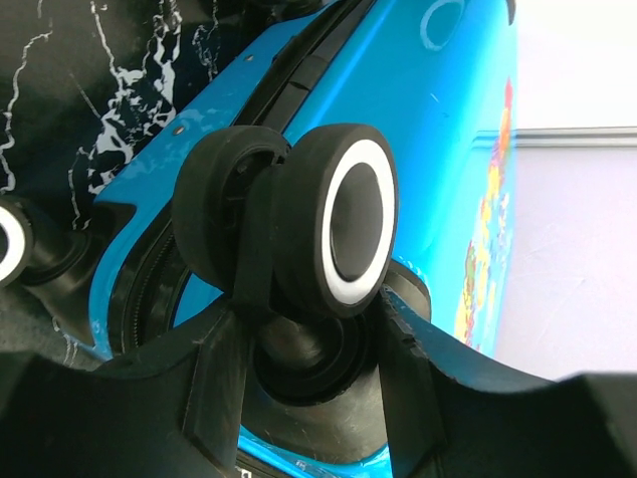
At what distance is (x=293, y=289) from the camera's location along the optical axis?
0.330 feet

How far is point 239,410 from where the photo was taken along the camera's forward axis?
11.1 centimetres

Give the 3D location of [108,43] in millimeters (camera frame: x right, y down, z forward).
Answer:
(-143, -133, 264)

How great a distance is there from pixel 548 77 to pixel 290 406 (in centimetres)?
60.1

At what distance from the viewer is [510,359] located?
2.357 ft

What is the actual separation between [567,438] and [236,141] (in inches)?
4.14

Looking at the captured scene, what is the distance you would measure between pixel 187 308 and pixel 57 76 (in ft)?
0.589

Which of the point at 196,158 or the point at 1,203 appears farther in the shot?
the point at 1,203

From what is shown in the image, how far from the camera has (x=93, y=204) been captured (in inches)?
10.08

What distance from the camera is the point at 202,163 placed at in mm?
114

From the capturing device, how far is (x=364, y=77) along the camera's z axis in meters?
0.226

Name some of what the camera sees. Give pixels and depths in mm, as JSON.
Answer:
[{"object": "wheel", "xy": [353, 224], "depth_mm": 111}]

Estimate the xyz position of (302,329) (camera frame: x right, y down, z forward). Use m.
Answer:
(-0.005, 0.027, 0.115)

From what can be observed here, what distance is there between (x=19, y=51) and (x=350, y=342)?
24.9 centimetres

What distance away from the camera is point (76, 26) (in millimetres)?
247

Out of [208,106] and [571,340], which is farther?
[571,340]

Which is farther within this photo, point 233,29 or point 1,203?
point 233,29

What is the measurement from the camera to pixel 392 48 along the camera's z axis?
234 mm
